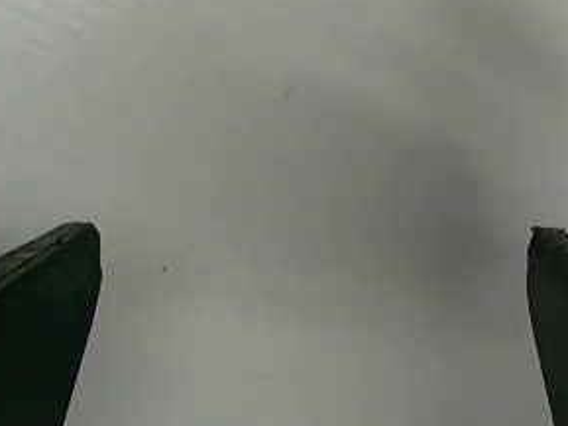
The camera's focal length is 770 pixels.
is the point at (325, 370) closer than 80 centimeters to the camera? Yes.
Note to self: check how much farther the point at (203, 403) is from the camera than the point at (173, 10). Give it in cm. Roughly 4.6 centimeters.
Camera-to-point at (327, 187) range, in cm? Roughly 30.7 centimeters.
